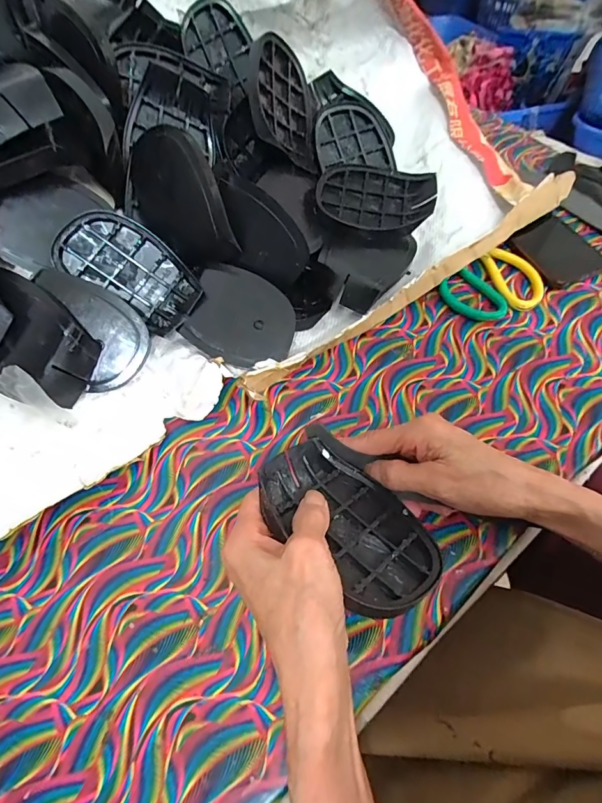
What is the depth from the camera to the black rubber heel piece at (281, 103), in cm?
44.5
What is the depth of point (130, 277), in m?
0.378
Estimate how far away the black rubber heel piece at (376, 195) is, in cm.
45.5
